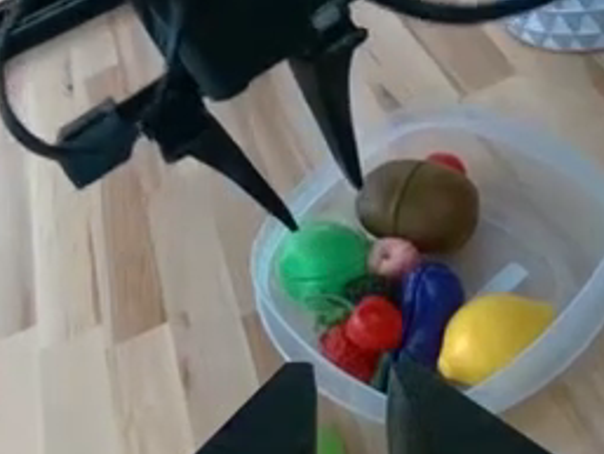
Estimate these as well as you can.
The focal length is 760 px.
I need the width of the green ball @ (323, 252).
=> Around 47 millimetres across.
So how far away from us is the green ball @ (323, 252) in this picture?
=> The green ball @ (323, 252) sits about 380 millimetres away.
